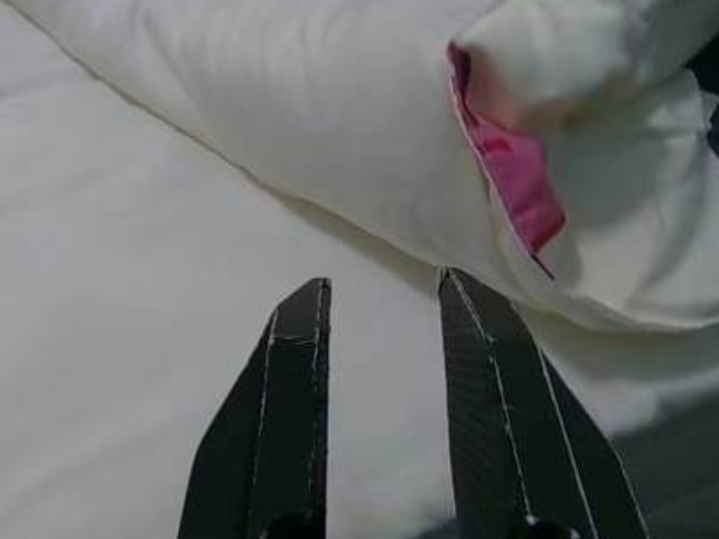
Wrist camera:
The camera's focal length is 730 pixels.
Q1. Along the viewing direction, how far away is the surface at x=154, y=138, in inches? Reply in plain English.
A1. The surface at x=154, y=138 is at a depth of 12.2in.

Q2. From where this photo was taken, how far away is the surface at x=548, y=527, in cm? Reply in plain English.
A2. Relative to the camera, the surface at x=548, y=527 sits at a depth of 7.0cm.

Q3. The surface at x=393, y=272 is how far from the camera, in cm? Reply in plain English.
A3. The camera is separated from the surface at x=393, y=272 by 25.1cm.

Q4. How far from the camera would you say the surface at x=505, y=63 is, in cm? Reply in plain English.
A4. The camera sees the surface at x=505, y=63 at a depth of 19.2cm.

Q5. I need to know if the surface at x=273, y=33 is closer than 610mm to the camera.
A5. yes

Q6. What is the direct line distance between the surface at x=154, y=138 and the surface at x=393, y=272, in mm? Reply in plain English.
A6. The actual distance between the surface at x=154, y=138 and the surface at x=393, y=272 is close to 131mm.

